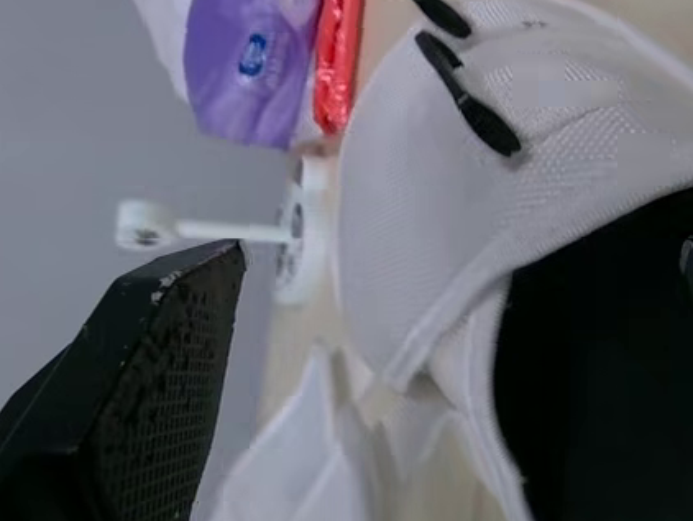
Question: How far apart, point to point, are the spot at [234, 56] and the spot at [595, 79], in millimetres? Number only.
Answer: 341

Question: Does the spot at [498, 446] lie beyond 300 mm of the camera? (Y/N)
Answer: N.

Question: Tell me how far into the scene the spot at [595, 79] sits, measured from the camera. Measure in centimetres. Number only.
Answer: 11.3

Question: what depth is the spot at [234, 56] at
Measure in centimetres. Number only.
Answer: 41.7

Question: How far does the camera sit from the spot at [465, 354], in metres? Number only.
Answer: 0.119

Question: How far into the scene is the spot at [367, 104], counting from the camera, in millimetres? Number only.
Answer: 177

